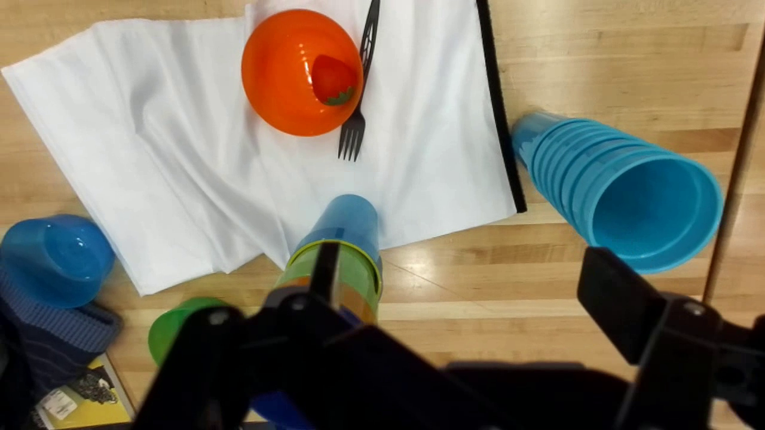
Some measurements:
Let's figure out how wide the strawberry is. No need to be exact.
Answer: 2 inches
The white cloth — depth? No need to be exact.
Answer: 20 inches
